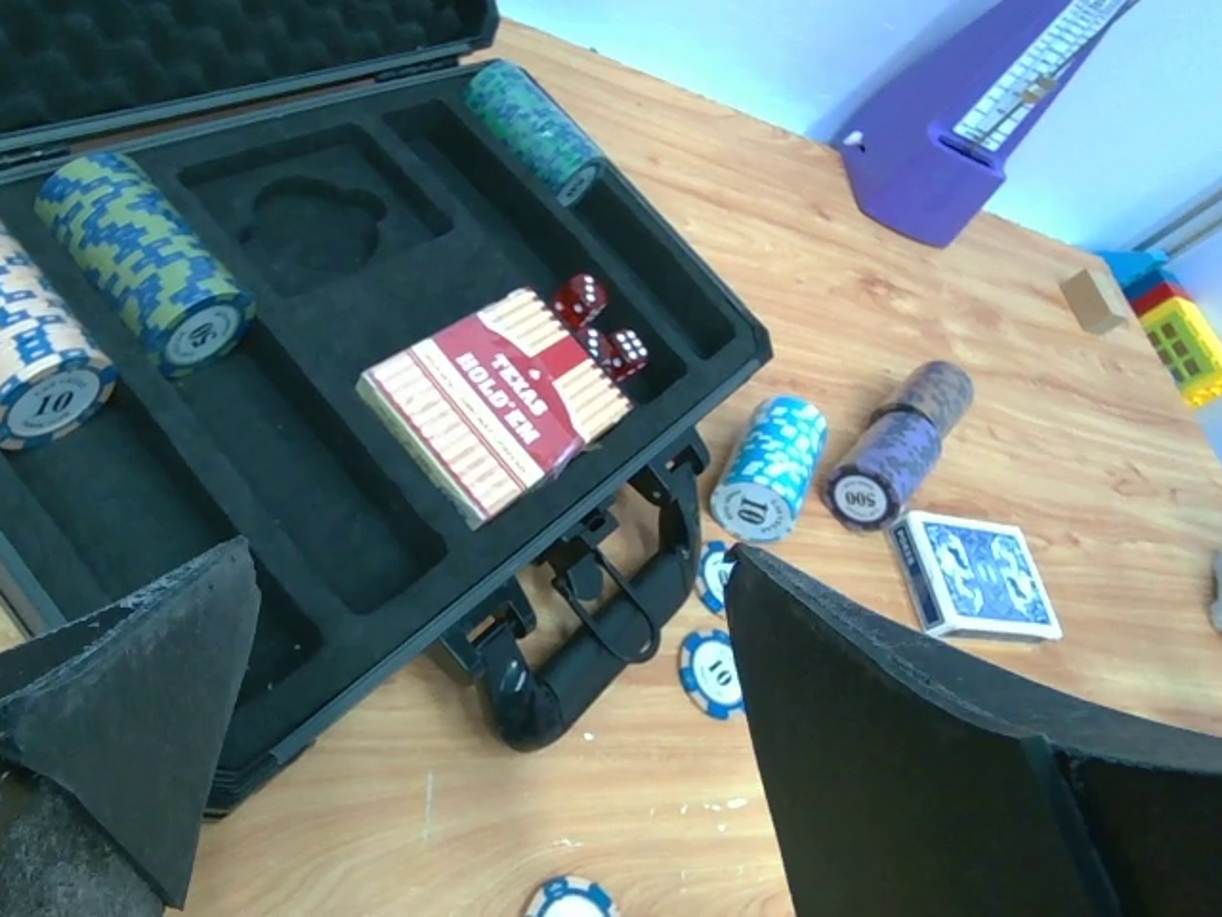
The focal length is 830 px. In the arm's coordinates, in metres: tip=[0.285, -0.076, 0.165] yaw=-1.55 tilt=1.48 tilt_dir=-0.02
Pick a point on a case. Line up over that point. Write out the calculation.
Case: at (350, 190)
Going straight down, the gripper lands at: (342, 720)
Gap right in the picture ~ -0.021 m
Gap up in the picture ~ 0.222 m
Picture right, in the arm's axes = (cos(yaw), sin(yaw)) = (cos(-1.55), sin(-1.55)) = (0.021, -1.000)
Picture up, in the arm's axes = (-sin(yaw), cos(yaw)) = (1.000, 0.021)
Move = gap right * picture right + gap up * picture up = -0.021 * (0.021, -1.000) + 0.222 * (1.000, 0.021) = (0.222, 0.026) m
New position = tip + move = (0.285, -0.076) + (0.222, 0.026) = (0.507, -0.050) m
Distance to move = sqrt(0.222**2 + 0.026**2) = 0.224 m
Lined up before moving (within 0.02 m)? 0.224 >= 0.02, so no
